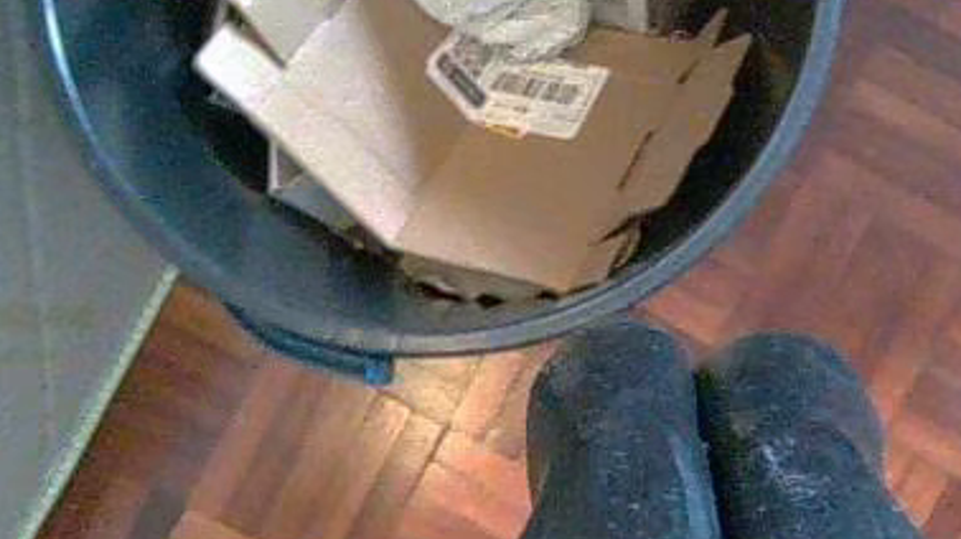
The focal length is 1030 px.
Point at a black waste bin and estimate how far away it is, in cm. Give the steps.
Pixel: (799, 1)
Edge pixels: (41, 48), (835, 48)
Size in pixels = 835 - 41 = 794 px
Real size ≈ 29.2 cm
Distance = focal length * real size / size in pixels = 1030 * 29.2 / 794 = 37.9 cm
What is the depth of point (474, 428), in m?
0.66
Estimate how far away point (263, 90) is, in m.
0.47
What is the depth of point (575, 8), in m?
0.53
